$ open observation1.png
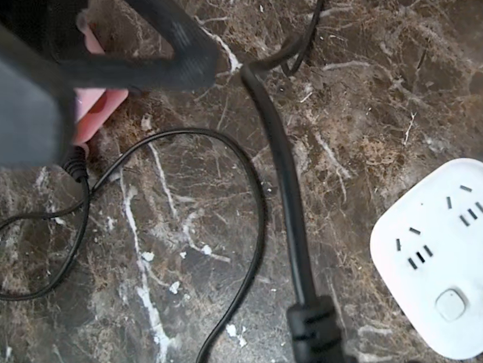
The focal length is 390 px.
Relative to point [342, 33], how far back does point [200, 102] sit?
by 0.059 m
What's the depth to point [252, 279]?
About 0.318 m from the camera.
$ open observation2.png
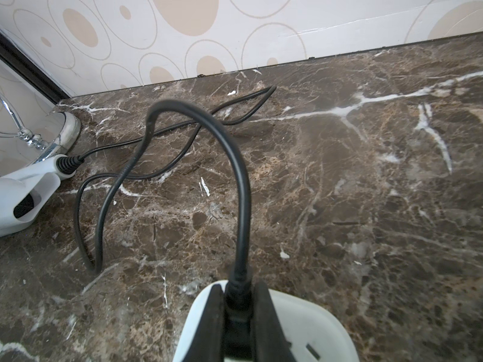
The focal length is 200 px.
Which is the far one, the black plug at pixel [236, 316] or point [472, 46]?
Point [472, 46] is more distant.
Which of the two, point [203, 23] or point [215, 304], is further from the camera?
That's point [203, 23].
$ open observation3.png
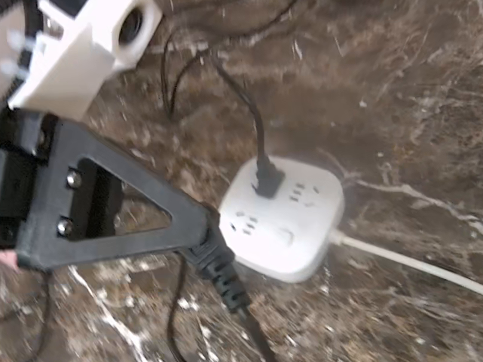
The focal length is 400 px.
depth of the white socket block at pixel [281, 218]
I'd say 0.376 m.
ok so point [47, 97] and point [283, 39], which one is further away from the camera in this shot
That would be point [283, 39].
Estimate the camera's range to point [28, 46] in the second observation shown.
The camera is 0.421 m from point [28, 46] in the second observation shown.
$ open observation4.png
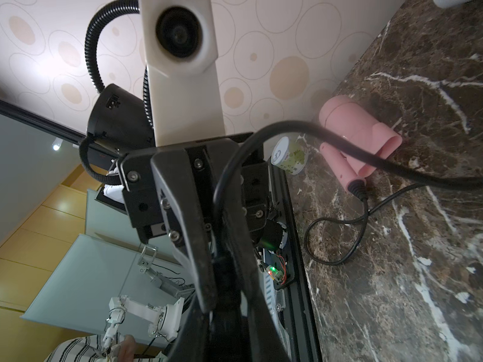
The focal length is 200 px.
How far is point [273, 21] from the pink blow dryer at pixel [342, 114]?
~0.282 m
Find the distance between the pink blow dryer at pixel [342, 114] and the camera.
I'd say 0.355 m.
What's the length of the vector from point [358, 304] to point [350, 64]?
0.512 m or so.
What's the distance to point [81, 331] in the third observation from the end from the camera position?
It's about 0.174 m away.
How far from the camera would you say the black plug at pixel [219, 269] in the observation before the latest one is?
0.178 m, roughly.
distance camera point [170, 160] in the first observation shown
Point [170, 160] in the first observation shown sits about 0.387 m away.
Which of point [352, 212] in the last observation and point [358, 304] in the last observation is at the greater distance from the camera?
Point [352, 212] in the last observation.
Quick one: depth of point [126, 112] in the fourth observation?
It's 0.179 m away.
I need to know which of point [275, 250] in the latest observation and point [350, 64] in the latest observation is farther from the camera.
I'd go with point [350, 64] in the latest observation.
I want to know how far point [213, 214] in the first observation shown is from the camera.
Its depth is about 0.351 m.
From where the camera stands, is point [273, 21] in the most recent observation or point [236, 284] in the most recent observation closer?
That would be point [236, 284] in the most recent observation.
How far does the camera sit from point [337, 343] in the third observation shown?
I'd estimate 0.346 m.
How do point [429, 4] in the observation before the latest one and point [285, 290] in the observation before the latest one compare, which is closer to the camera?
Point [285, 290] in the observation before the latest one is closer to the camera.
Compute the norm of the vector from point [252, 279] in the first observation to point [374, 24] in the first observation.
They're about 0.221 m apart.
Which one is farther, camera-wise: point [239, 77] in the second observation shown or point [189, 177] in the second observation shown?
Point [239, 77] in the second observation shown lies farther out.
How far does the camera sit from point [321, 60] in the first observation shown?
About 0.330 m.
